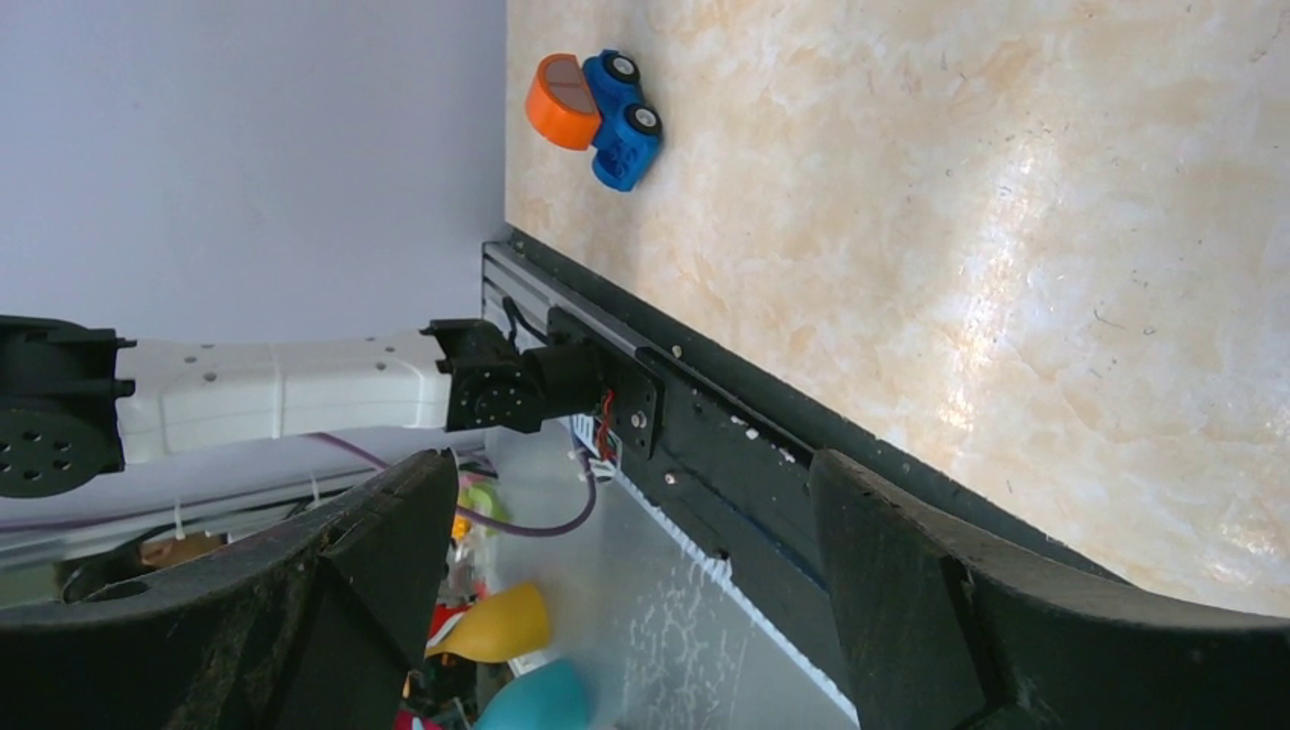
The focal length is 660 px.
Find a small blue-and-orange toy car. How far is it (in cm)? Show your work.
Location: (589, 110)
Opposite edges: (542, 62), (656, 151)
Apparent size = √((656 - 542)² + (151 - 62)²) = 145 px
Real size ≈ 10.2 cm
Depth = focal length · real size / apparent size = 660 · 10.2 / 145 = 46.4 cm
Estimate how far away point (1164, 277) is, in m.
0.226
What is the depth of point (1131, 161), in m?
0.229
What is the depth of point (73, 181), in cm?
57.7
